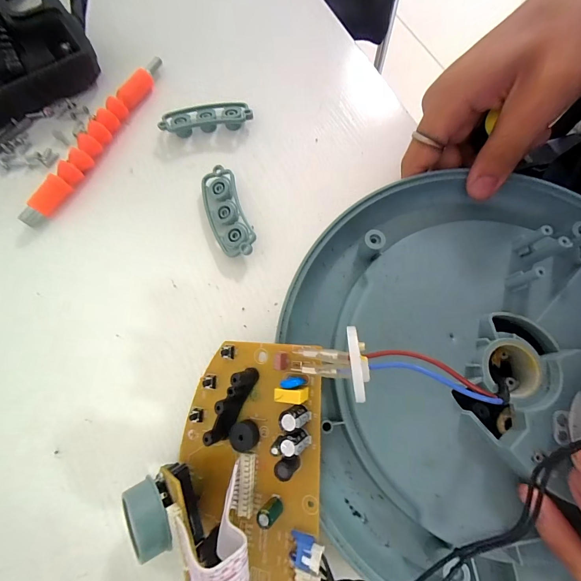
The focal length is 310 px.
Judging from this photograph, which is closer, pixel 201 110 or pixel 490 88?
pixel 490 88

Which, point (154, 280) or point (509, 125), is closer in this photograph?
point (509, 125)

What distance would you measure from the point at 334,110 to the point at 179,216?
0.505ft

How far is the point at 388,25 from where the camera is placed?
744mm

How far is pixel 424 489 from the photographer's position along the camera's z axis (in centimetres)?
15.5

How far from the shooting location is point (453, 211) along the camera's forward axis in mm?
210

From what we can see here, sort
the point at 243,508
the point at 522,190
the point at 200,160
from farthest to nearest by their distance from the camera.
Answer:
1. the point at 200,160
2. the point at 522,190
3. the point at 243,508

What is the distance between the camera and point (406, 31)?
1.180 metres

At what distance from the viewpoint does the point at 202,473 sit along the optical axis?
6.65 inches

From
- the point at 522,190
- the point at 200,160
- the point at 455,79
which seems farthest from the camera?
the point at 200,160

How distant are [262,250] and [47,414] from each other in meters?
0.167

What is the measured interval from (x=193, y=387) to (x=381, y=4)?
3.110 feet

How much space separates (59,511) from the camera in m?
0.174

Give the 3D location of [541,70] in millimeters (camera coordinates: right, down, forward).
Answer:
(128, -112, 157)

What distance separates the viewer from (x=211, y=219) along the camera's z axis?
0.736 ft

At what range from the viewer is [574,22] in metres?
0.152

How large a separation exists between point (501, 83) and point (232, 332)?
0.689ft

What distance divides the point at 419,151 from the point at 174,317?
189mm

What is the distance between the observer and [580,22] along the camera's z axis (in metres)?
0.151

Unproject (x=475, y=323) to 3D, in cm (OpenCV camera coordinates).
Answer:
(10.5, 1.9, 17.4)

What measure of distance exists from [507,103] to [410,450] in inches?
7.70

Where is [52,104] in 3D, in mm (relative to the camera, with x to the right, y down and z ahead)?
(-190, -149, 246)

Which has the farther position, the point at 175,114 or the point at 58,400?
the point at 175,114
